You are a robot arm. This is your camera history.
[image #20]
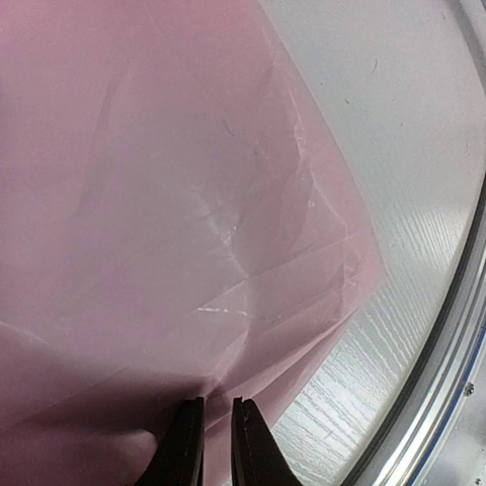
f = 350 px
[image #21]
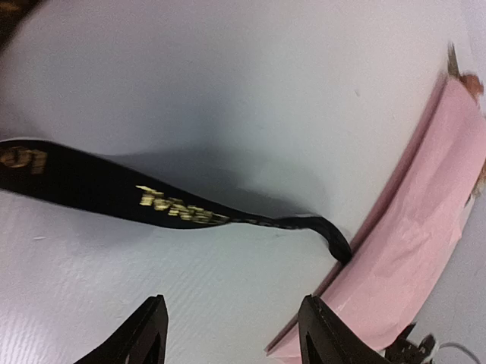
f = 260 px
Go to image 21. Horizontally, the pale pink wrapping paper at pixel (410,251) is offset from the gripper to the right.
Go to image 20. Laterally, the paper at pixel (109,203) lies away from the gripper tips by 1 in left.
